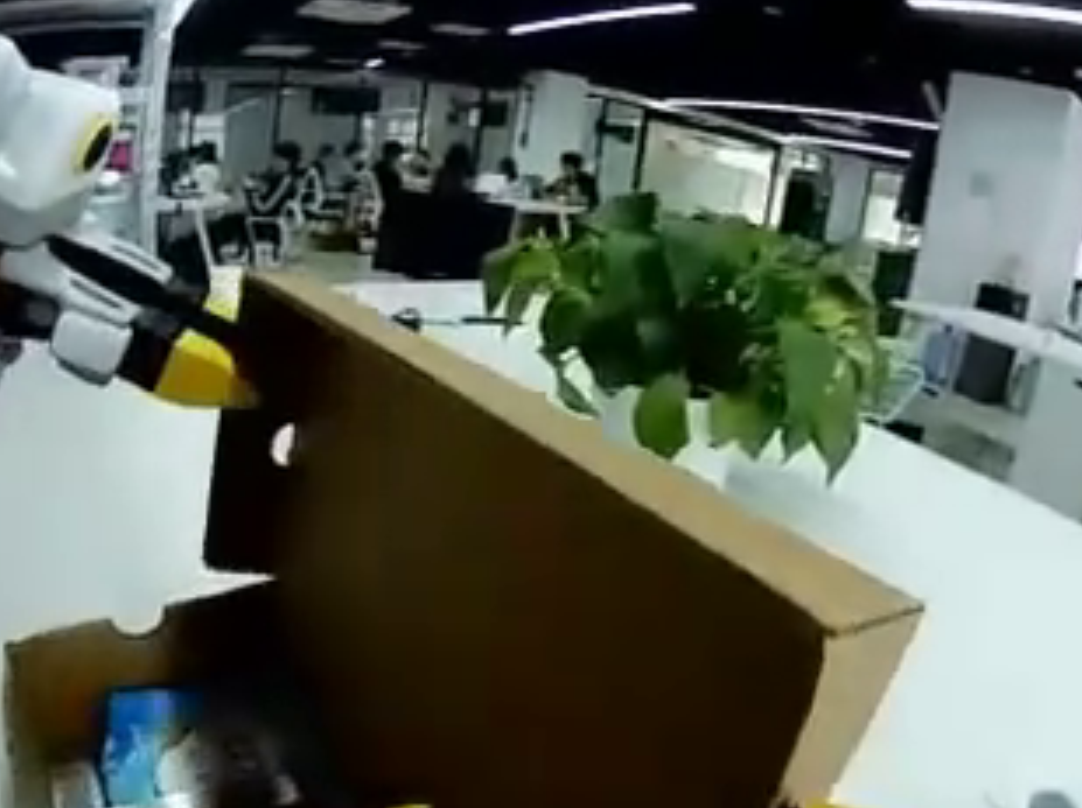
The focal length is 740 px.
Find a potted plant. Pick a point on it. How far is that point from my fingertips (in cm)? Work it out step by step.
Where the fingertips would meet: pixel (666, 792), depth ~ 12.8 cm
Potted plant: pixel (730, 327), depth ~ 57.9 cm
Forward = object depth - fingertip depth = 57.9 - 12.8 = 45.1 cm
Right of the fingertips ~ 8.9 cm
Down from the fingertips ~ -18.8 cm
Total distance = sqrt(forward**2 + right**2 + down**2) = sqrt(45.1**2 + 8.9**2 + (-18.8)**2) = 49.7 cm
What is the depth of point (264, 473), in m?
0.323
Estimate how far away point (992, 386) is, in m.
4.262
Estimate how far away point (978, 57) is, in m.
4.286
